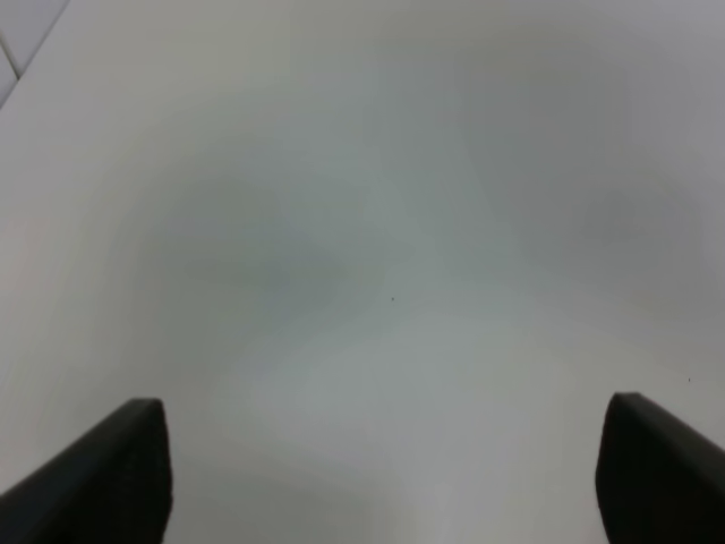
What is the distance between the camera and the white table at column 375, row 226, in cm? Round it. 40
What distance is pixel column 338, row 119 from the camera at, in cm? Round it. 45
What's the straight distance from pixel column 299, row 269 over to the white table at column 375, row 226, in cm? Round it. 5
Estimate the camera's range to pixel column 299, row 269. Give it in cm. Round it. 38
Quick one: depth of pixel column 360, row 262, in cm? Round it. 39
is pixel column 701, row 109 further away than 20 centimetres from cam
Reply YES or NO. YES
